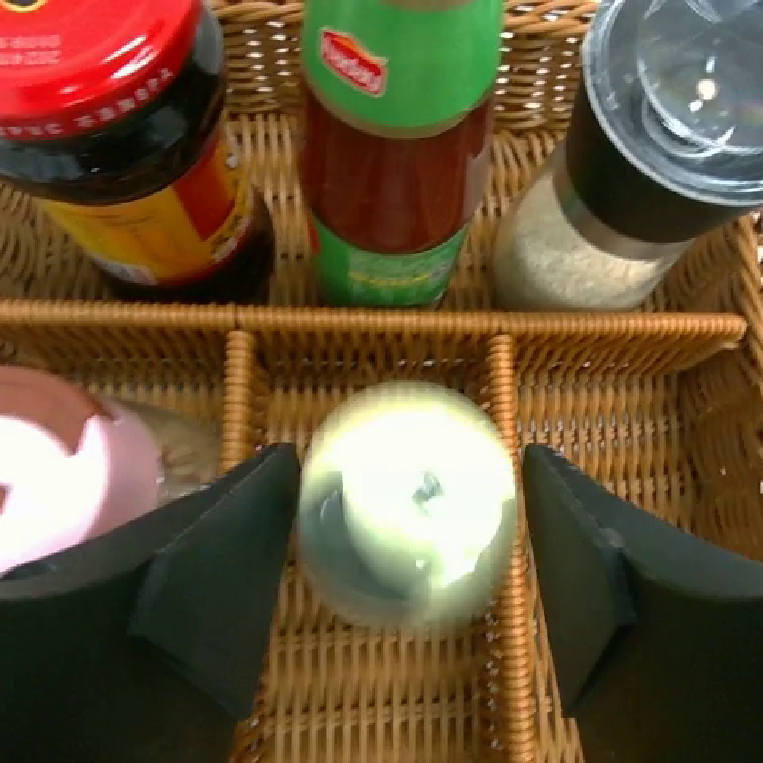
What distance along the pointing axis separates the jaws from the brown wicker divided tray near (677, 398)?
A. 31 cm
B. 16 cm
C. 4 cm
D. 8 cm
D. 8 cm

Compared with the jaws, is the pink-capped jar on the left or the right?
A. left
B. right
A. left

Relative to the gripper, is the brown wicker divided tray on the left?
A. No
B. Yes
A. No

